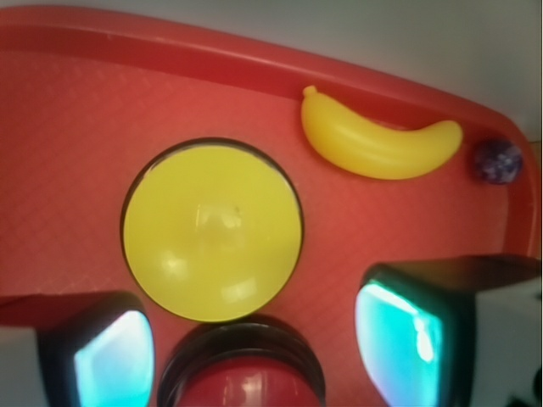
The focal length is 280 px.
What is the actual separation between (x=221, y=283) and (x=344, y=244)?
0.075 m

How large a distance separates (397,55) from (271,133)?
0.268ft

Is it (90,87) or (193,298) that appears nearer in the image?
(193,298)

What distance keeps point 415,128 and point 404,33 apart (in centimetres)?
5.3

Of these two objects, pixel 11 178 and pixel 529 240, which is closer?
pixel 11 178

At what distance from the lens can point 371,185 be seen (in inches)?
5.96

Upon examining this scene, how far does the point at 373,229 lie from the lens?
0.501 feet

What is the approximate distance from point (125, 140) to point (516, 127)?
220mm

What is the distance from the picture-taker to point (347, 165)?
0.443ft

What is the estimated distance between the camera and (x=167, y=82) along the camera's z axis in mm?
137

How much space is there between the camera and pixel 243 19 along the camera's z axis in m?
0.132

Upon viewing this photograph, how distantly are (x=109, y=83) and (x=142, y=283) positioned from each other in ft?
0.326

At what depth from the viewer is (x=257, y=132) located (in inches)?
5.64

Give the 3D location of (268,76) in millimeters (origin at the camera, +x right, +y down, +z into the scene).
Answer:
(5, -63, 133)

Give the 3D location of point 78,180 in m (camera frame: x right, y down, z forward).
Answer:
(-0.088, -0.013, 0.133)

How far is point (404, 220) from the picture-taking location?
155 mm

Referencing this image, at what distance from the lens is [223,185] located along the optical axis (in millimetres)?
107

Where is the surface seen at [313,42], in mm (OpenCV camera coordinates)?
(28, -84, 138)

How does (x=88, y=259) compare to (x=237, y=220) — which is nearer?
(x=237, y=220)

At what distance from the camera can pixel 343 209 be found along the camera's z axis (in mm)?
150
